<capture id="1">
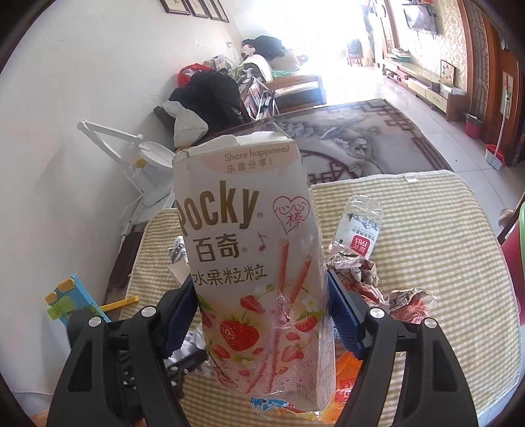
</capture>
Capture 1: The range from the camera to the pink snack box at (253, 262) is 8 centimetres.
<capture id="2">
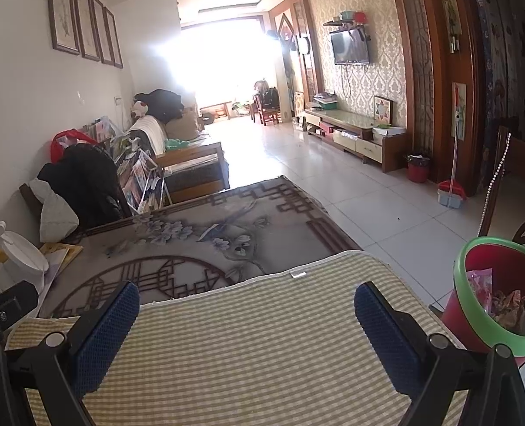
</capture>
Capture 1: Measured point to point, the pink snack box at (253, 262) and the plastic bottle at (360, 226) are 20 centimetres apart.
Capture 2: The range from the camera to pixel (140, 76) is 290 centimetres.
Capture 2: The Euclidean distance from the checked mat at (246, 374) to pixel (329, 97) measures 389 centimetres.
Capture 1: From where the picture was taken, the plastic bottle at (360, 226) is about 23 centimetres away.
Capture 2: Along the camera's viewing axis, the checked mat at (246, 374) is 30 centimetres out.
